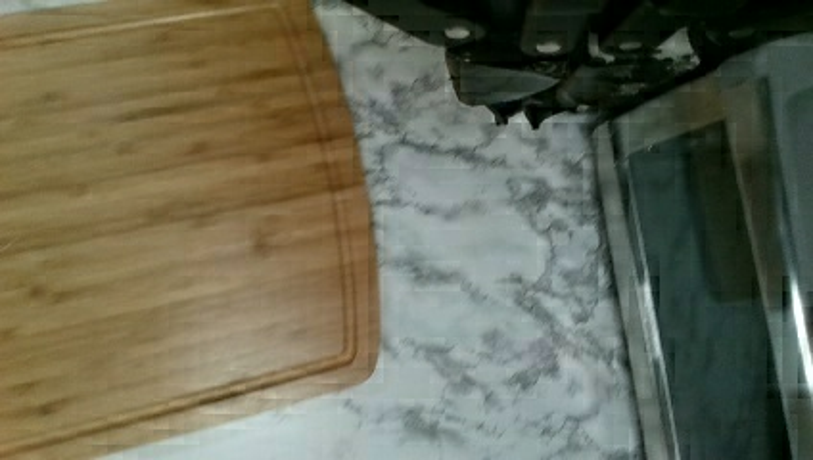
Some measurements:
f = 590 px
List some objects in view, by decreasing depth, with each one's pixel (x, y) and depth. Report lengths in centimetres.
- stainless steel stove: [708, 183], 43.7 cm
- wooden cutting board: [185, 223], 40.1 cm

